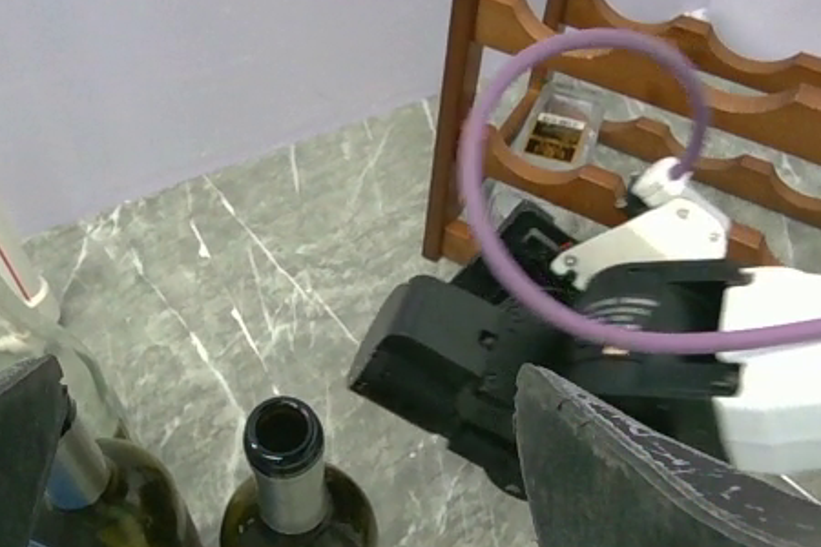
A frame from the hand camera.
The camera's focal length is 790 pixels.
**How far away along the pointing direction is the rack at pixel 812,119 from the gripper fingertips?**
~25.9 cm

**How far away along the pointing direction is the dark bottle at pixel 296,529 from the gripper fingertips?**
~4.6 cm

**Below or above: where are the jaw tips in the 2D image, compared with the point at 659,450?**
above

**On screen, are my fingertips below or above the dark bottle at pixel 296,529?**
above

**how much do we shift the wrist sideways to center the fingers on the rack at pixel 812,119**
right: 27.0 cm

